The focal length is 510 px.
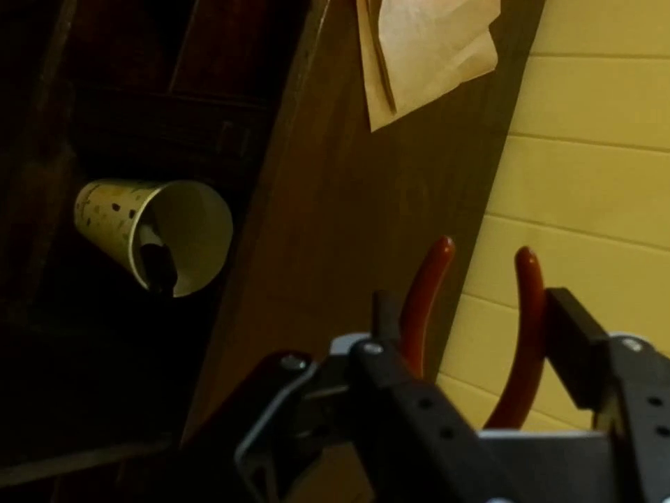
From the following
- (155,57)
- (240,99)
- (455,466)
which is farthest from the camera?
(155,57)

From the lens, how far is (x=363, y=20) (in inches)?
11.42

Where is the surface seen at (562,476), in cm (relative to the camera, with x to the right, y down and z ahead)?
(3.8, 3.8, 8.2)

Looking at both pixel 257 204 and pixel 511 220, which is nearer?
pixel 257 204

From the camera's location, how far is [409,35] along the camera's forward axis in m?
0.323

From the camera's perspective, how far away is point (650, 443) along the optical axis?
0.078 meters

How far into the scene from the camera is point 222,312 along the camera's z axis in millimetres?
269

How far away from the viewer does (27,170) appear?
410 millimetres

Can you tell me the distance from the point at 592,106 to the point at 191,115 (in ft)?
1.186

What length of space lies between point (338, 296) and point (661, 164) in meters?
0.315

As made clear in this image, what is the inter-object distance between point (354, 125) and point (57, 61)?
25.0cm

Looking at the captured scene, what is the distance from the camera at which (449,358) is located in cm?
50.5

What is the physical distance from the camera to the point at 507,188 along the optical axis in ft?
1.624

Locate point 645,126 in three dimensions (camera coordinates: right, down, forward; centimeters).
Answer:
(27.9, -11.3, 43.8)

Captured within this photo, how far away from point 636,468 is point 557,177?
446mm

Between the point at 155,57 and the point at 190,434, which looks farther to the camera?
the point at 155,57

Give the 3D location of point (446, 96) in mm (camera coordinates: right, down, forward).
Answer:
(84, -117, 381)

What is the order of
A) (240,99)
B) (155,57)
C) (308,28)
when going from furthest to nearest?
(155,57) > (240,99) > (308,28)

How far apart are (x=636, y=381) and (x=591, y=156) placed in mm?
419

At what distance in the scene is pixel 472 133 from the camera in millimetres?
430

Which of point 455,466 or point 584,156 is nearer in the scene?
point 455,466

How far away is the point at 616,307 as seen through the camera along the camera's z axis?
429 mm

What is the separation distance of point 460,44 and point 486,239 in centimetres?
19.7
